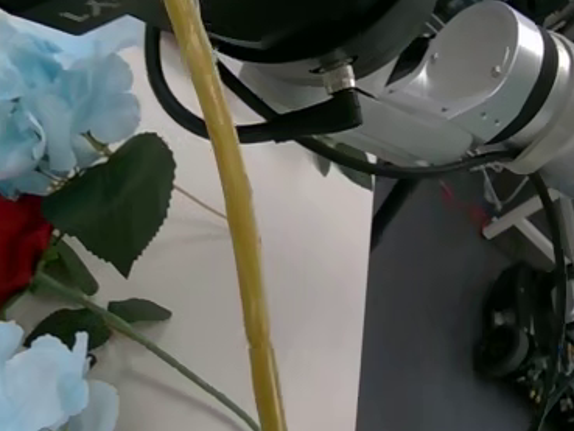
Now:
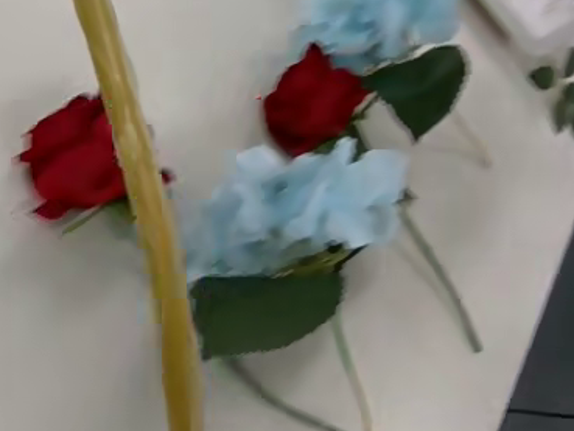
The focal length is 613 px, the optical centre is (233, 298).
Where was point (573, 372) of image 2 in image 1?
[420, 367]
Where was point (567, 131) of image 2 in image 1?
[333, 169]
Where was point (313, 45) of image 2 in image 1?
out of view
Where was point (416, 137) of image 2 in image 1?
[125, 269]
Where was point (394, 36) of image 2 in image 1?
[63, 141]
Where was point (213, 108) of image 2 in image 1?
out of view
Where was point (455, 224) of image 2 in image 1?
[231, 326]
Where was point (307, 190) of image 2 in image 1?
out of view
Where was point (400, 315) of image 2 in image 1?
out of view
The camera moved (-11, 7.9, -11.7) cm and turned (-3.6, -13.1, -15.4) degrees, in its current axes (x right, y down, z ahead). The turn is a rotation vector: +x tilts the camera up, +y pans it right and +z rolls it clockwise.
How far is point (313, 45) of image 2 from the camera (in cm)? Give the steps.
In image 1: out of view, so can't triangulate
Estimated depth: about 48.5 cm
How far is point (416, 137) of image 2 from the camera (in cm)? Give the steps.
In image 1: (125, 269)
Lens distortion: small
Without the rotation = (125, 269) rotated by (3.6, 13.1, 15.4) degrees = (281, 222)
Disparity in x = 281 - 416 = -135 px
Pixels from centre = 281 - 233 = 48 px
Depth = (focal length * move right - pixels from centre * move ahead) / disparity = (613 * (-11) - 48 * (-11.7)) / (-135) = (-6743 - (-561.6)) / (-135) = -6181.4 / (-135) = 45.8 cm
